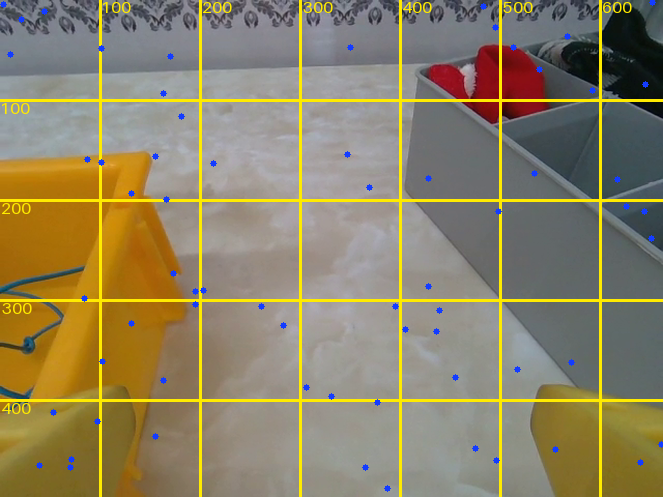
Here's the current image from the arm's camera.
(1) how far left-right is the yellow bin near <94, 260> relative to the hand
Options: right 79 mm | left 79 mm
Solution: left 79 mm
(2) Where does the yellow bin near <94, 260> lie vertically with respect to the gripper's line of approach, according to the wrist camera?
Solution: up 12 mm
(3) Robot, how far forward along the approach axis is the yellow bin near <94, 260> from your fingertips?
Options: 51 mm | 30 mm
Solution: 51 mm
